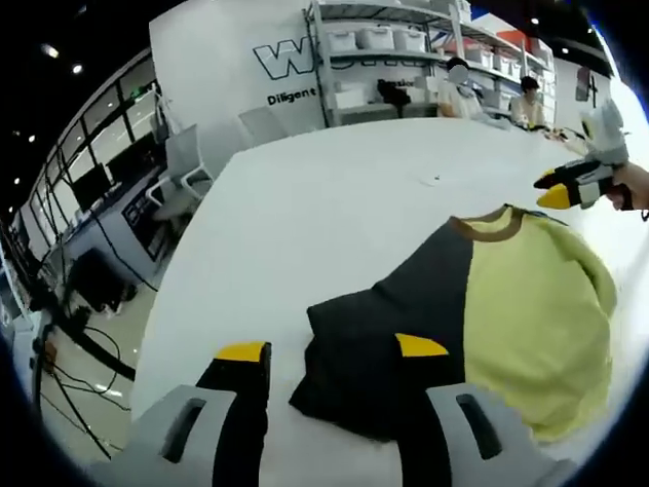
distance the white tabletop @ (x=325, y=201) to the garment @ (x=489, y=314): 28.1 centimetres
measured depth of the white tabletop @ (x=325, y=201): 34.7 centimetres
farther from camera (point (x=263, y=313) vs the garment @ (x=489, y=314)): point (x=263, y=313)
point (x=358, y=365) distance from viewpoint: 13.0 centimetres
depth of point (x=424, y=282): 19.4 centimetres
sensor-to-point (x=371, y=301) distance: 17.8 centimetres
